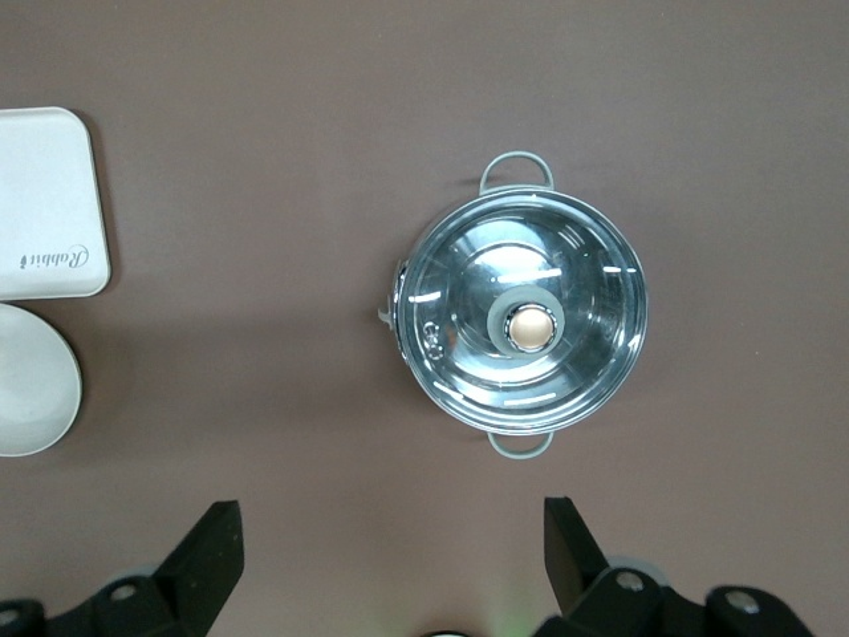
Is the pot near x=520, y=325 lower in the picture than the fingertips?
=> no
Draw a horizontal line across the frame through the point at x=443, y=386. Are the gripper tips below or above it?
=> below
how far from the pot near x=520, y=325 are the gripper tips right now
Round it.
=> ~0.31 m
